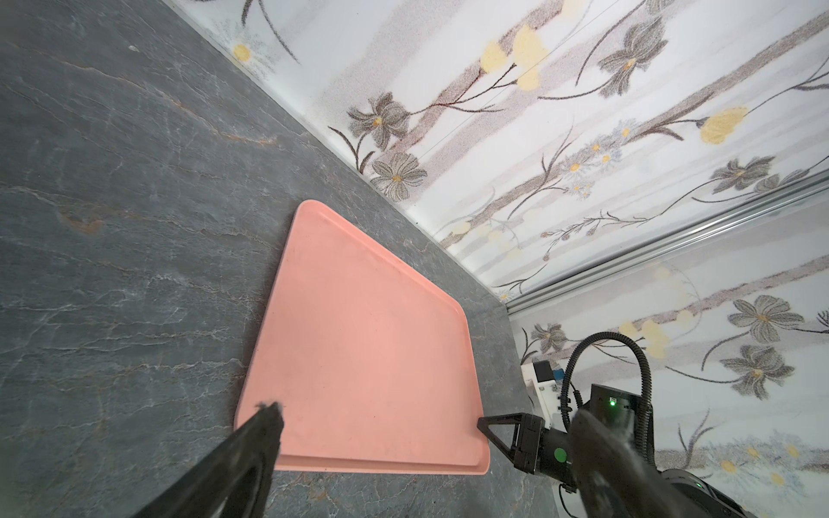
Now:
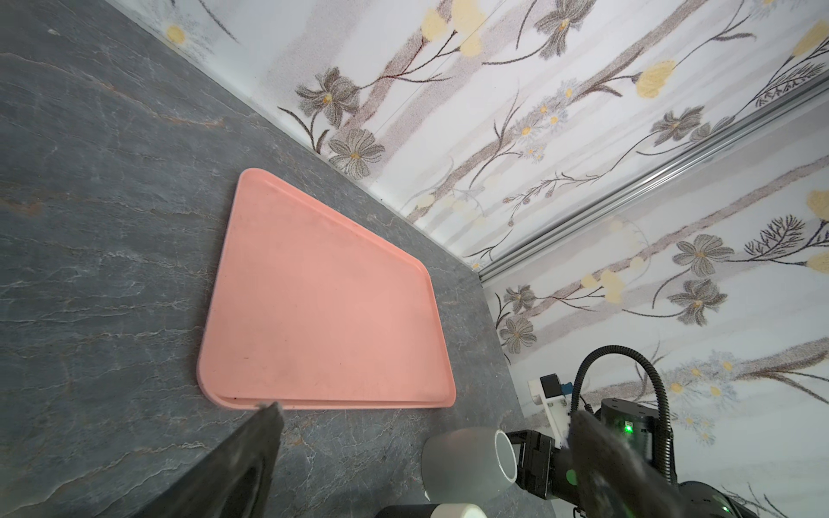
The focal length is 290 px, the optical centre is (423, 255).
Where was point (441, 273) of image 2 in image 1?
[471, 305]
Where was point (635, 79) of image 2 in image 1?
[700, 124]
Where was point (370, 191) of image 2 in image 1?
[407, 214]
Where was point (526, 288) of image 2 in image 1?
[557, 327]
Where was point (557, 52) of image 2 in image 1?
[619, 91]
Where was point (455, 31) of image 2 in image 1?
[514, 65]
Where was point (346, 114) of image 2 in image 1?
[393, 138]
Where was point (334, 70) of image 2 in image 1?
[388, 95]
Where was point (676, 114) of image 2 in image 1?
[742, 163]
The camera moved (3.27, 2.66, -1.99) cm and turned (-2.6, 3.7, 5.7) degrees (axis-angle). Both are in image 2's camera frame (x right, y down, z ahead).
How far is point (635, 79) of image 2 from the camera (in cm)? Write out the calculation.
Match in image 1: (700, 124)
Lens distortion: small, but non-square pixels can throw off triangulation
Estimated depth ~ 58.7 cm
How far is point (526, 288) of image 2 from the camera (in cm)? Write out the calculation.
Match in image 1: (557, 327)
Lens distortion: small
With the camera's turn undone = (557, 327) rotated by (2.6, -3.7, -5.7) degrees = (539, 299)
Shift in x = 539 - 526 = 13 px
Pixels from centre = 539 - 423 = 116 px
Depth = (focal length * move right - pixels from centre * move ahead) / shift = (290 * 3.27 - 116 * (-1.99)) / 13 = (948.3 - (-230.84)) / 13 = 1179.14 / 13 = 90.7 cm
